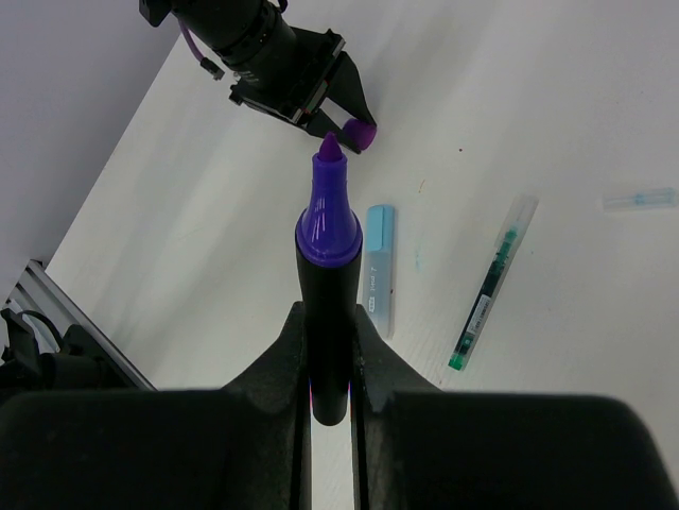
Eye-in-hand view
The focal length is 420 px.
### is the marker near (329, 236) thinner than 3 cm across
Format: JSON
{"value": true}

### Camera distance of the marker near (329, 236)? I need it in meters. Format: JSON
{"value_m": 0.097}

